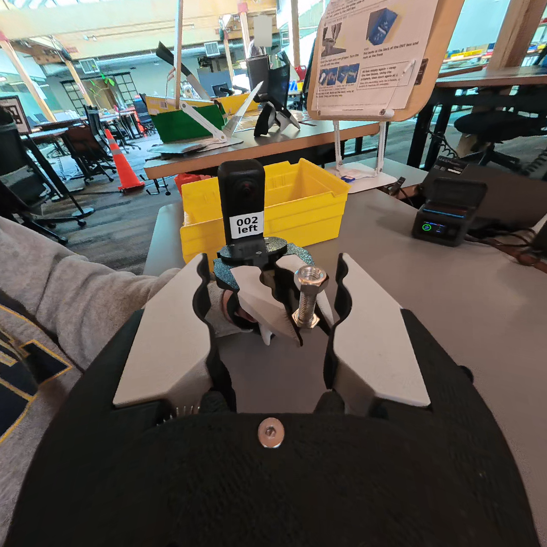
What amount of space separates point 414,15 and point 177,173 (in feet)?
2.046

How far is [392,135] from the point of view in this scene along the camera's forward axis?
3585 mm

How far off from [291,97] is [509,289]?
4.421 metres

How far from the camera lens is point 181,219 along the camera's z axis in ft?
2.010

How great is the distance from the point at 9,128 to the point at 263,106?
2294 millimetres

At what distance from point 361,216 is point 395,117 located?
0.757 ft

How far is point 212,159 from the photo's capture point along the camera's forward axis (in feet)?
2.181

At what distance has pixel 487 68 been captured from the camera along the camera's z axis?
1.989 meters

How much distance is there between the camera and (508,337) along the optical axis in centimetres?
25.5

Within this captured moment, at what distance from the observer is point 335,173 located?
70.9 cm

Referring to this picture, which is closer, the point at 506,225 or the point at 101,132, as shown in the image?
the point at 506,225

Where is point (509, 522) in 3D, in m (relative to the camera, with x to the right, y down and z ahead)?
(0.043, 0.045, 0.042)

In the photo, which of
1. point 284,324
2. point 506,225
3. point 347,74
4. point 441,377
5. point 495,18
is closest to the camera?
point 441,377

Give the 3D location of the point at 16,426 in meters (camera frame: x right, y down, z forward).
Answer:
(-0.206, 0.123, 0.184)

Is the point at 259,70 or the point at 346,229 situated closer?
the point at 346,229

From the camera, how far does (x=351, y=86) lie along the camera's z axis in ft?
1.839

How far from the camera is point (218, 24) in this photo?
4.980 m

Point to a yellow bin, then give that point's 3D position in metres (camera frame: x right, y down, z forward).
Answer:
(296, 213), at (0.037, -0.099, 0.375)

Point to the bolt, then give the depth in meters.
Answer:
(308, 296), 0.130 meters

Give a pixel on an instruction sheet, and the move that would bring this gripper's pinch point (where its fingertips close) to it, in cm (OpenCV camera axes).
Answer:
(370, 59), offset (21.6, -46.5, 35.9)
